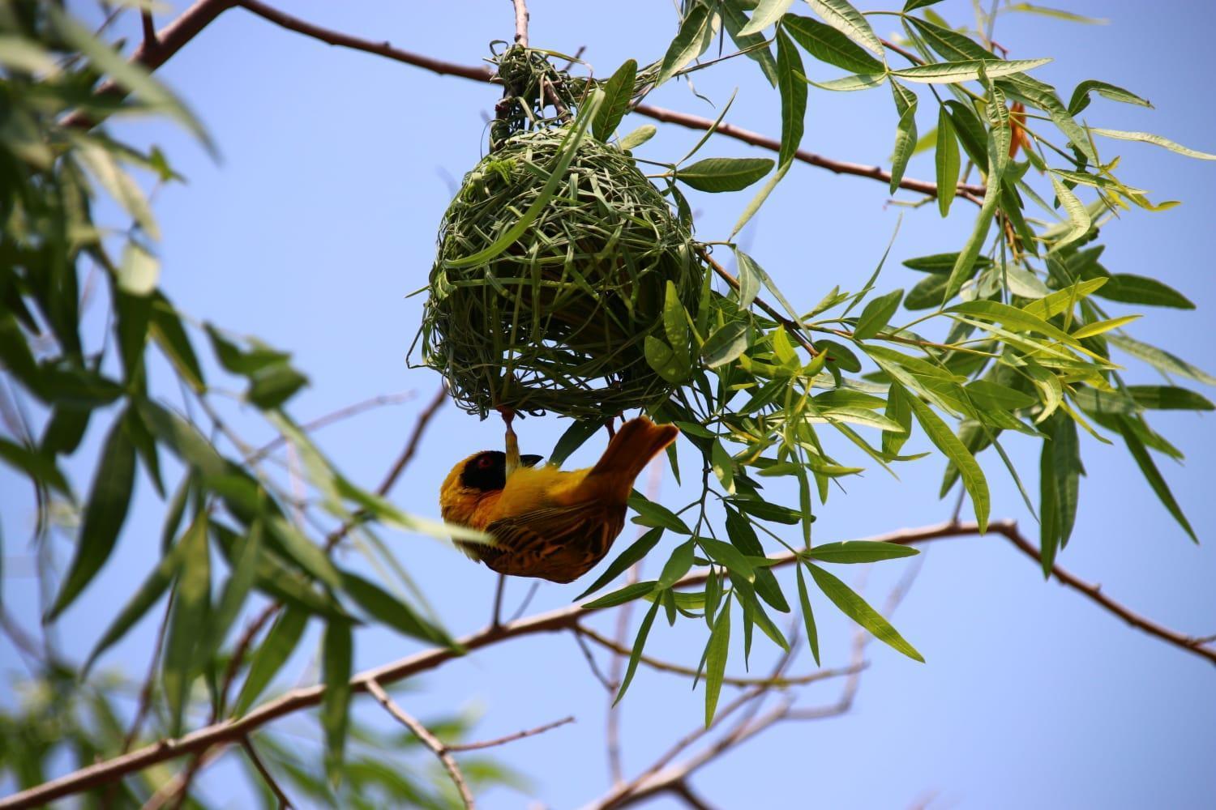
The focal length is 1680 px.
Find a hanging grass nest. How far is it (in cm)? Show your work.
Position in the image: (554, 279)
Opposite edges: (518, 411), (593, 138)
Size in pixels = sqrt((593 - 518)^2 + (411 - 138)^2) = 283 px
Physical size ≈ 13.8 cm
Distance = focal length * physical size / size in pixels = 1680 * 13.8 / 283 = 81.9 cm
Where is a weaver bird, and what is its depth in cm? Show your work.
Position in the image: (549, 504)
Opposite edges: (456, 543), (675, 438)
Size in pixels = sqrt((675 - 456)^2 + (543 - 438)^2) = 243 px
Physical size ≈ 13.0 cm
Distance = focal length * physical size / size in pixels = 1680 * 13.0 / 243 = 89.9 cm
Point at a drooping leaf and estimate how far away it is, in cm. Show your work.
Position in the image: (100, 513)
Opposite edges: (49, 620), (124, 414)
Size in pixels = sqrt((124 - 49)^2 + (620 - 414)^2) = 219 px
Physical size ≈ 8.3 cm
Distance = focal length * physical size / size in pixels = 1680 * 8.3 / 219 = 63.7 cm
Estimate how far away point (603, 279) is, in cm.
80.7
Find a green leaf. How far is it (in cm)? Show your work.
Position in the image: (186, 618)
Opposite edges: (172, 732), (201, 511)
Size in pixels = sqrt((201 - 172)^2 + (732 - 511)^2) = 223 px
Physical size ≈ 8.2 cm
Distance = focal length * physical size / size in pixels = 1680 * 8.2 / 223 = 61.8 cm
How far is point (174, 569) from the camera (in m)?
0.624
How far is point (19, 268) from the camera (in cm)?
66.0
